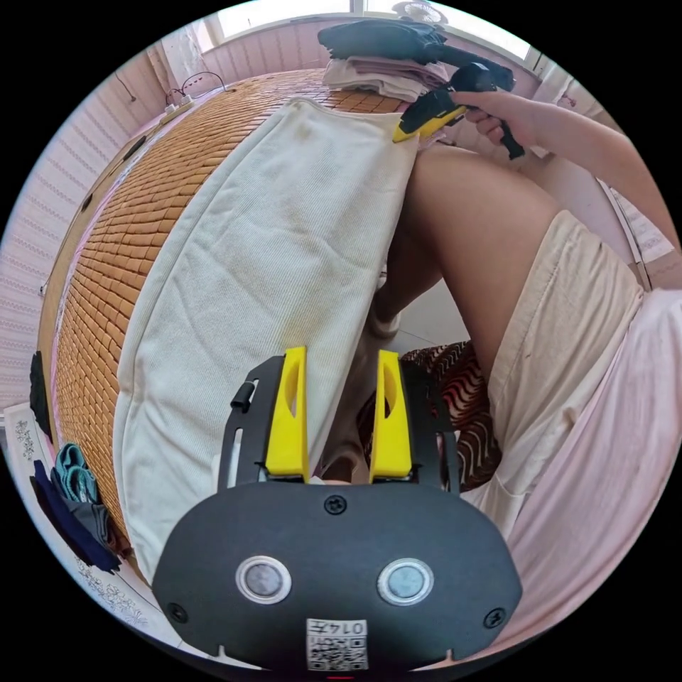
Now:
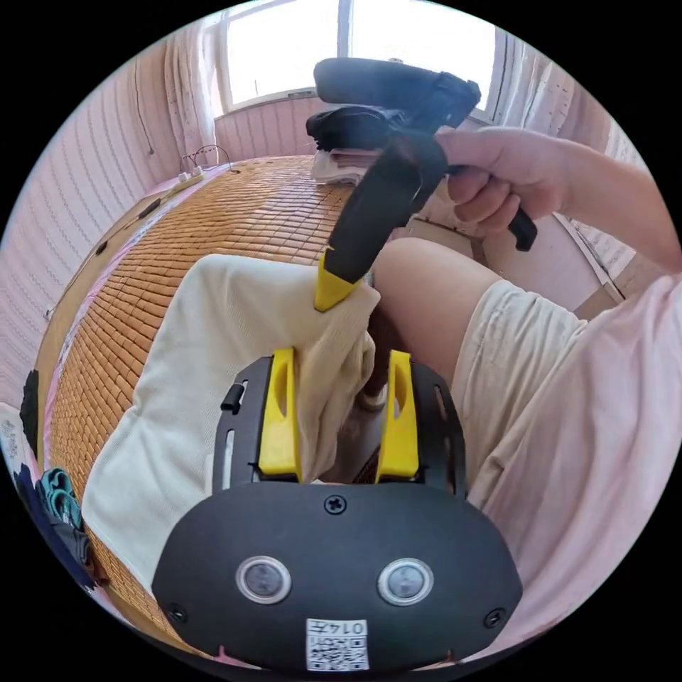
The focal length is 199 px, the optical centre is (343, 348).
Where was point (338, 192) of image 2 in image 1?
[357, 96]
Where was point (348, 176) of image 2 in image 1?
[369, 82]
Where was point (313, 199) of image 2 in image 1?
[326, 103]
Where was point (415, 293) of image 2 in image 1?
[468, 200]
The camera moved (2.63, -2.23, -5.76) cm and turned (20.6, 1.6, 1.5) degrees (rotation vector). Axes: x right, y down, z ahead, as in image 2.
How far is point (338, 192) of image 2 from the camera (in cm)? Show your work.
Same point in image 1: (357, 96)
Lens distortion: too large to triangulate
Depth by eye ≈ 52.1 cm
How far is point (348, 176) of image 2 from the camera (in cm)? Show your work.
Same point in image 1: (369, 82)
Lens distortion: too large to triangulate
Depth by eye ≈ 47.8 cm
